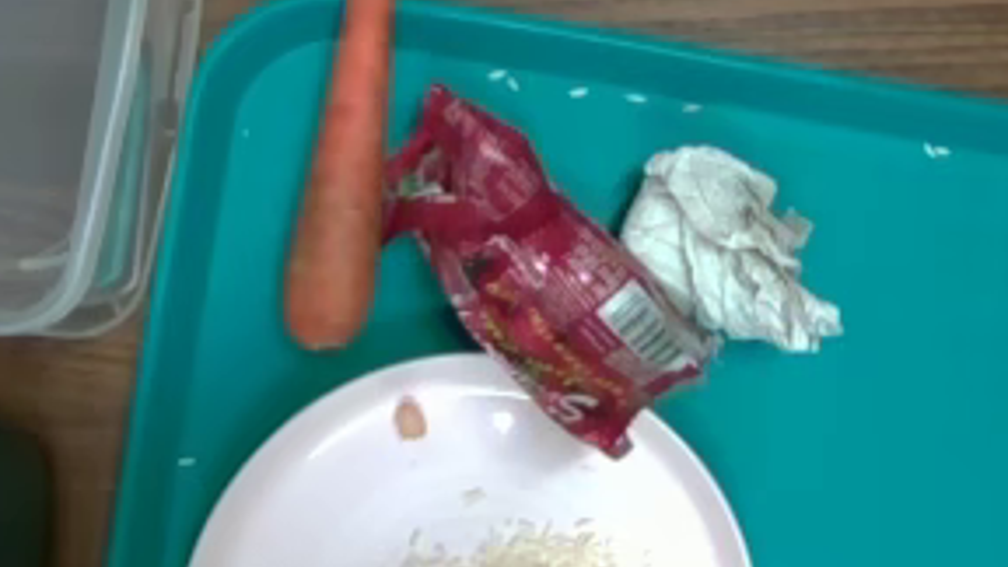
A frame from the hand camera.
Suppose someone pokes the white tissue so it slides left in the picture; does it go toward the centre or away from the centre of the frame?
A) toward the centre
B) away from the centre
A
Moving sideways, through which edge could the white tissue leave the frame after the shorter trip: right or left?
A) right
B) left
A
